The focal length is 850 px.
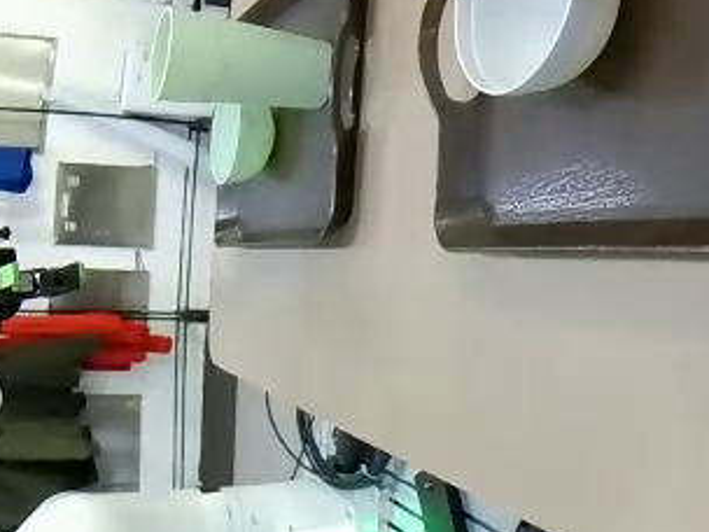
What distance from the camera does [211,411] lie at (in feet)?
13.96

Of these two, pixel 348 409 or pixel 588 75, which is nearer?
pixel 588 75

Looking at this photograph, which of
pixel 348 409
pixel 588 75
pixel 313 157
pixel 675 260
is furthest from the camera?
pixel 313 157

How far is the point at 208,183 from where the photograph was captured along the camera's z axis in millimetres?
4414

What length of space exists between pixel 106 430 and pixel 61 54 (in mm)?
1938

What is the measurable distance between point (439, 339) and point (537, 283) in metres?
0.12

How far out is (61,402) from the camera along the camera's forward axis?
13.269ft

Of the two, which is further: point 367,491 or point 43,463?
point 43,463

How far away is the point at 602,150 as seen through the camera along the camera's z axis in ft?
1.41

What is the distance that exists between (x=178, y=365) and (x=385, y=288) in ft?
12.31

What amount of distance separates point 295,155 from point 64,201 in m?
3.57

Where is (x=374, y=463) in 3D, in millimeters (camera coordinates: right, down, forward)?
(22, 228, 964)

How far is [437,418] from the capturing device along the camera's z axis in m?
0.58

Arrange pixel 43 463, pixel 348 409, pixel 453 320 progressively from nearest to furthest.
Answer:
pixel 453 320, pixel 348 409, pixel 43 463

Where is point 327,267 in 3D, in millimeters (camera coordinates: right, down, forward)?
(-25, 1, 776)

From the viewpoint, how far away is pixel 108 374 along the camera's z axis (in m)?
4.15

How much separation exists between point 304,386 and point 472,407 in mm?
304

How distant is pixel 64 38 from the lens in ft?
13.59

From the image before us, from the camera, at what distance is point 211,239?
440.7 centimetres

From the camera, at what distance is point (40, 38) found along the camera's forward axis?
4092 mm

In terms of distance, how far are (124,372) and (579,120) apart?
157.20 inches

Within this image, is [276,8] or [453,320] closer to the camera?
[453,320]

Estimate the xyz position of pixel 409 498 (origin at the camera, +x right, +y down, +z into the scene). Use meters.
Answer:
(0.059, 0.255, 0.904)
